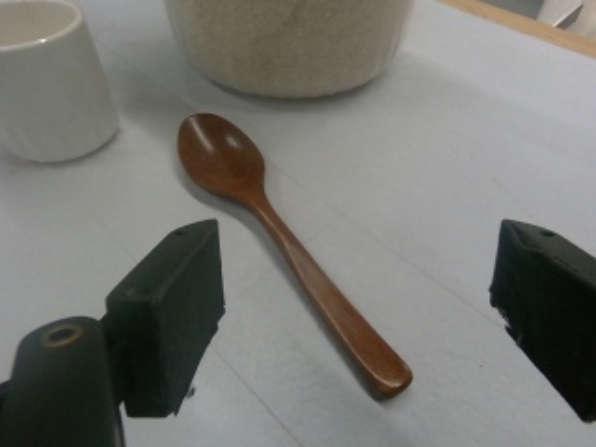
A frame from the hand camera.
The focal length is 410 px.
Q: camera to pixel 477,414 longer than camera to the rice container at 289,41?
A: no
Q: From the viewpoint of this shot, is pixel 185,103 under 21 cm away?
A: no
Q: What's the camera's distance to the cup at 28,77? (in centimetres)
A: 19.5 cm
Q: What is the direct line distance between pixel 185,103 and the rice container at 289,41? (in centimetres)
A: 9.1 cm
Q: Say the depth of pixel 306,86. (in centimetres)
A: 25.7 cm
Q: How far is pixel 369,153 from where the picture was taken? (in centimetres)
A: 24.8 cm
